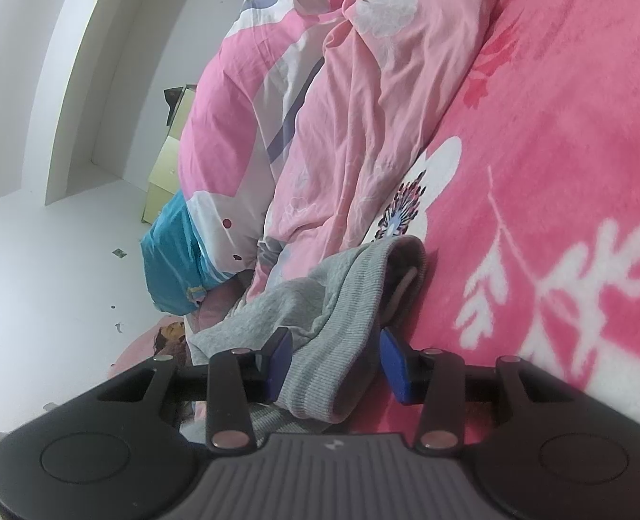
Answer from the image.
The camera is separated from the point at (x=220, y=371) by 0.09m.
The distance separating the point at (x=220, y=371) and the point at (x=196, y=52) is roughly 2.99m.
Between the point at (x=196, y=52) and the point at (x=171, y=208), the object deeper in the scene is the point at (x=196, y=52).
Of the point at (x=203, y=59) and the point at (x=58, y=111), the one farther from the camera is the point at (x=203, y=59).
The range from the camera to the point at (x=37, y=215) is 2.14m.
From the viewpoint of this photo, the point at (x=145, y=41) is 2.33m away.
